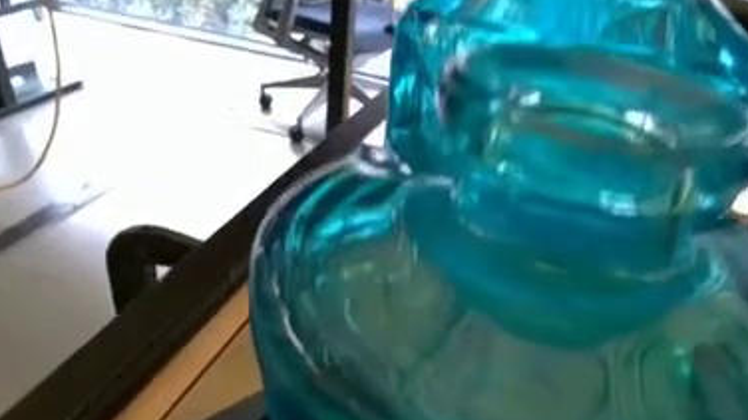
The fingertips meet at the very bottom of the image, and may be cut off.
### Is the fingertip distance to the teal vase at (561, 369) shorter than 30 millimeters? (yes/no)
No

